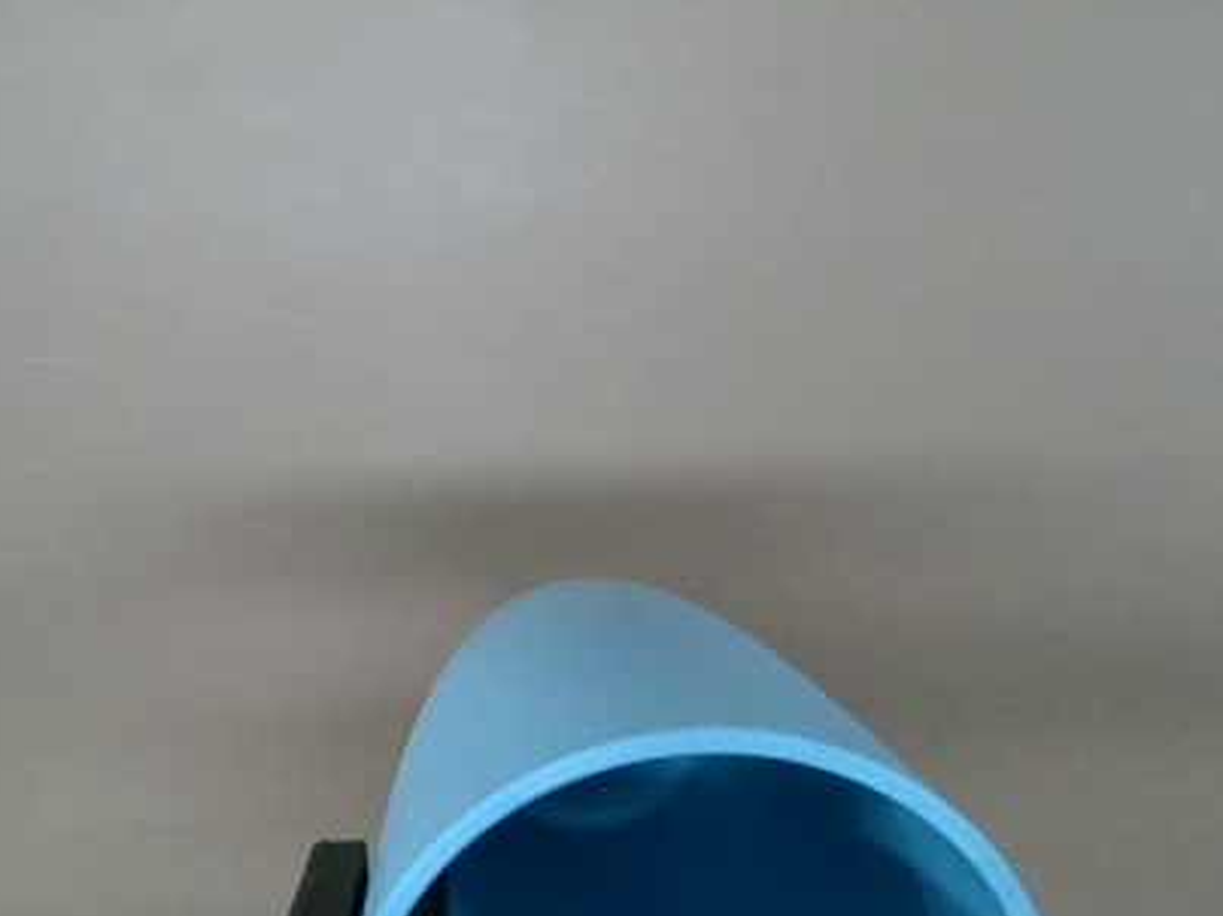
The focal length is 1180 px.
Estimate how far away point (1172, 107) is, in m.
0.34
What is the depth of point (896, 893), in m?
0.17
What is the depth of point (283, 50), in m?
0.34
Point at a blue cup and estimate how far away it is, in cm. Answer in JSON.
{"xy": [650, 811], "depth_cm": 24.3}
